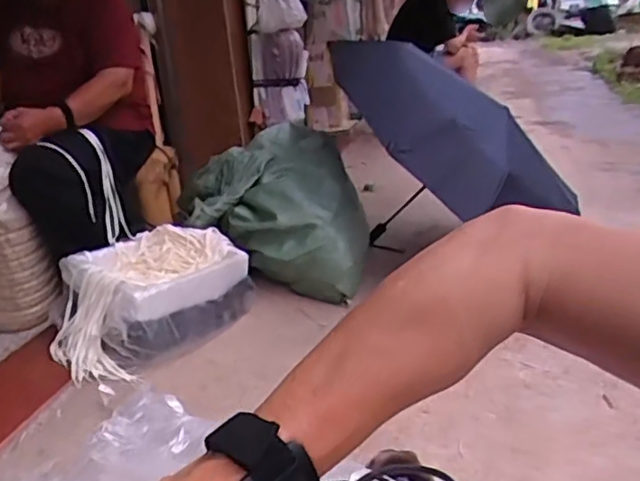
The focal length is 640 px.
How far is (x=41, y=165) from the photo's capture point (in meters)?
1.410

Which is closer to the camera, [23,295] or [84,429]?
[84,429]

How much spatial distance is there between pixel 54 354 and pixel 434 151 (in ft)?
3.154

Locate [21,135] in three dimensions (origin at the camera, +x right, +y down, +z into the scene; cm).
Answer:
(-63.1, -22.2, 134.4)

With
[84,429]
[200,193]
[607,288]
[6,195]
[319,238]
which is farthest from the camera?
[200,193]

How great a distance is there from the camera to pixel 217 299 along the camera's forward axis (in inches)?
56.71

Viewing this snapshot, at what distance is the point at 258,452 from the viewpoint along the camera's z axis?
0.280 meters

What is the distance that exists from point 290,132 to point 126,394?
969 millimetres

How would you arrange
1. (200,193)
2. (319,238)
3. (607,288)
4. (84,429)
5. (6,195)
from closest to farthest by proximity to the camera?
(607,288) → (84,429) → (6,195) → (319,238) → (200,193)

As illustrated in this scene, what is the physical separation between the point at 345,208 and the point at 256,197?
232 mm

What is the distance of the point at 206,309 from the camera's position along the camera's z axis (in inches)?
55.79

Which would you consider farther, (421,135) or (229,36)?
(229,36)

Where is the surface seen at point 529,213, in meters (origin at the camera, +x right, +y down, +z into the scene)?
(0.113, -0.014, 0.345)

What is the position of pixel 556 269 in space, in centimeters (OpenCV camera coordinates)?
(11.6, 1.4, 31.3)

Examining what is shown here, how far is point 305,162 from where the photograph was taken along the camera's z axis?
5.511 feet

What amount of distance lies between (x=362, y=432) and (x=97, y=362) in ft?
3.596

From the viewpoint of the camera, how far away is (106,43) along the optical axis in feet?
5.431

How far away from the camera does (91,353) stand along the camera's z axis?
1286mm

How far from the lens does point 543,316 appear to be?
315 millimetres

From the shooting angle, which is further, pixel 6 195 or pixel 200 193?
pixel 200 193

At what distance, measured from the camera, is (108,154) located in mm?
1513

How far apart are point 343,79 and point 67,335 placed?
2.702 feet

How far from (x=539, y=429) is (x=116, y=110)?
1.248m
